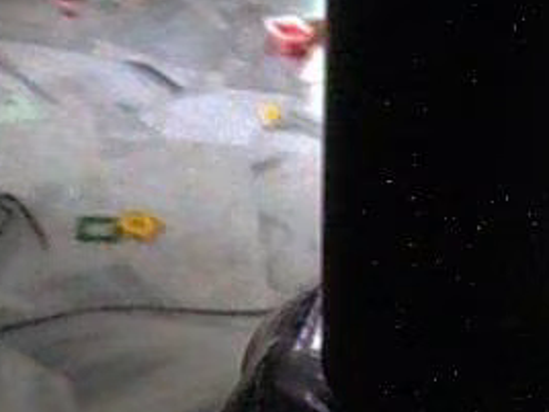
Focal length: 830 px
the spot at [17, 367] distance from viewpoint (mm):
1160
the spot at [312, 410] ↔ the spot at [283, 386] distance (mm):
3
camera-to-spot at [341, 121] distance (mm):
61
the spot at [341, 121] → the spot at [379, 304] length (mm):
13
